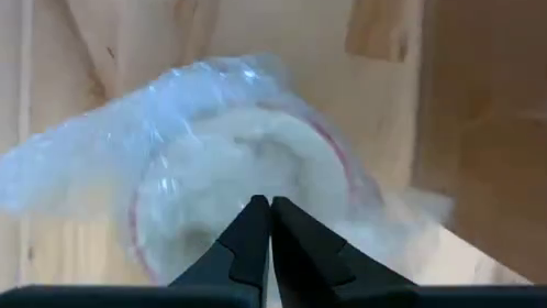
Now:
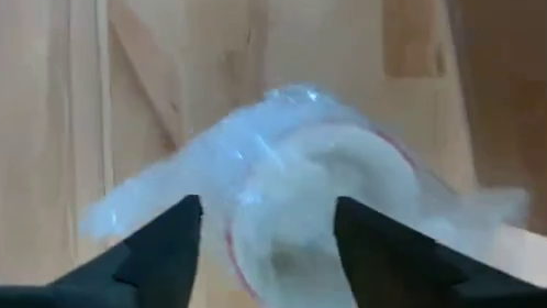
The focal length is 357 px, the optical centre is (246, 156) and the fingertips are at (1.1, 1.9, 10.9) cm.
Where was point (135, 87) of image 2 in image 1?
[66, 20]
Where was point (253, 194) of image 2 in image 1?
[164, 174]
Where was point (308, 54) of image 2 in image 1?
[265, 16]
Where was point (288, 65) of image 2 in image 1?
[243, 24]
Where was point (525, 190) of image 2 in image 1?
[452, 200]
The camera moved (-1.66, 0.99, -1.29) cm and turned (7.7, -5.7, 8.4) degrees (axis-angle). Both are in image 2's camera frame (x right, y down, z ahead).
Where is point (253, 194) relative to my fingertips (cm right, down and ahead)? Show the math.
Match in image 1: (164, 174)
Lens distortion: small
With the camera's turn undone = (164, 174) rotated by (-7.7, 5.7, -8.4) degrees = (206, 231)
Disparity in x = 206 - 253 = -47 px
Pixels from centre = 206 - 246 = -40 px
Depth = (focal length * move right - pixels from centre * move ahead) / disparity = (357 * (-1.66) - (-40) * (-1.29)) / (-47) = (-592.62 - 51.6) / (-47) = -644.22 / (-47) = 13.7 cm
Right of the camera = (x - centre x) * depth / focal length = (253 - 246) * 13.7 / 357 = 0.3 cm
Down from the camera = (y - centre y) * depth / focal length = (194 - 156) * 13.7 / 357 = 1.5 cm
From the fingertips = (right, down, depth) - fingertips = (0.3, 1.5, 13.7) - (1.1, 1.9, 10.9) = (-0.8, -0.4, 2.8) cm
If I closed now, would that point be between the fingertips? no
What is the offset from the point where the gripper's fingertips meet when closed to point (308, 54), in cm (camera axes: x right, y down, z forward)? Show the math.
Match in image 1: (265, 16)
Lens distortion: small
With the camera's turn undone = (265, 16) rotated by (-7.7, 5.7, -8.4) degrees = (283, 64)
Disparity in x = 283 - 308 = -25 px
Pixels from centre = 283 - 246 = 37 px
Depth = (focal length * move right - pixels from centre * move ahead) / disparity = (357 * (-1.66) - 37 * (-1.29)) / (-25) = (-592.62 - (-47.73)) / (-25) = -544.89 / (-25) = 21.8 cm
Right of the camera = (x - centre x) * depth / focal length = (308 - 246) * 21.8 / 357 = 3.8 cm
Down from the camera = (y - centre y) * depth / focal length = (54 - 156) * 21.8 / 357 = -6.2 cm
From the fingertips = (right, down, depth) - fingertips = (3.8, -6.2, 21.8) - (1.1, 1.9, 10.9) = (2.7, -8.1, 10.9) cm
If I closed now, would that point be between the fingertips? no
